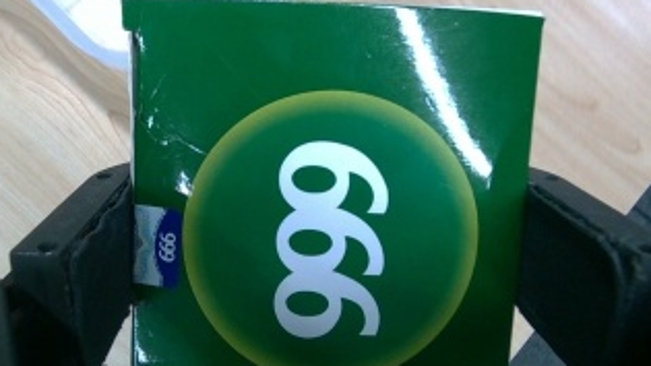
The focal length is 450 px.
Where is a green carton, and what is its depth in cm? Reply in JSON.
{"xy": [331, 116], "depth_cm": 8.0}
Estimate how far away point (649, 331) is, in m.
0.064
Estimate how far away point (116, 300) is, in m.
0.079
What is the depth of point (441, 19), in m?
0.079
